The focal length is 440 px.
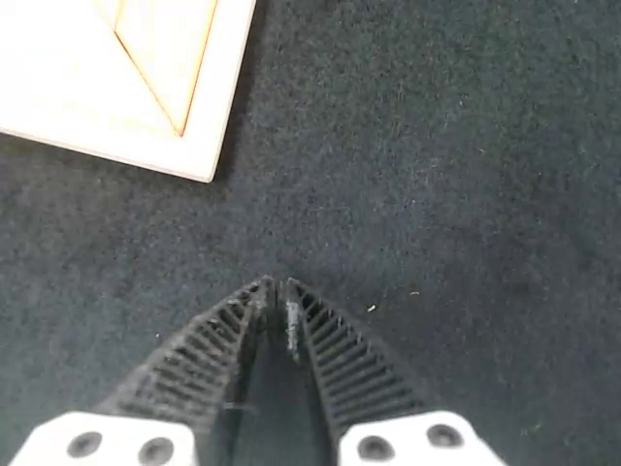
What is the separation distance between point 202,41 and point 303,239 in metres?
0.070

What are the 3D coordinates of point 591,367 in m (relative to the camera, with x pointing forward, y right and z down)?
(0.151, 0.098, 0.048)

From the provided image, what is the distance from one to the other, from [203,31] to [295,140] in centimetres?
4.4

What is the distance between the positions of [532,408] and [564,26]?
0.134m

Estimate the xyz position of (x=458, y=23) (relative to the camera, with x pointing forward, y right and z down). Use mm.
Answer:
(152, 53, -70)

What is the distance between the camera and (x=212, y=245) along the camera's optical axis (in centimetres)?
13.8

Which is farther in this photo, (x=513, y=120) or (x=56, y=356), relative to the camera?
(x=513, y=120)

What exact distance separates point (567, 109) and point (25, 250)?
0.601ft

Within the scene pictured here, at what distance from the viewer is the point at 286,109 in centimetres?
14.3

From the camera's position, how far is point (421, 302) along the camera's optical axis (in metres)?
0.145

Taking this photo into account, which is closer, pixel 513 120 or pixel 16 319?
pixel 16 319

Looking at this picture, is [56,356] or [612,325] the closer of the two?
[56,356]

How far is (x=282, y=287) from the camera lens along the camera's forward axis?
0.455 ft

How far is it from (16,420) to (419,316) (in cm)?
12.6

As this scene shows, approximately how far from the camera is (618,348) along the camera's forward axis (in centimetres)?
15.3

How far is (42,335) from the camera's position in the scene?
0.429ft

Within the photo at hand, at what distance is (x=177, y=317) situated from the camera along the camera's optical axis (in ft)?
0.446

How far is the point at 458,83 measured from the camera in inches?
5.94

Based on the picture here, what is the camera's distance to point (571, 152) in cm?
15.5

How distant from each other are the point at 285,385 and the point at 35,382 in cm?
7.4

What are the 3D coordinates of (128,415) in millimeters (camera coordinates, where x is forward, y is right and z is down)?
(81, -32, 34)
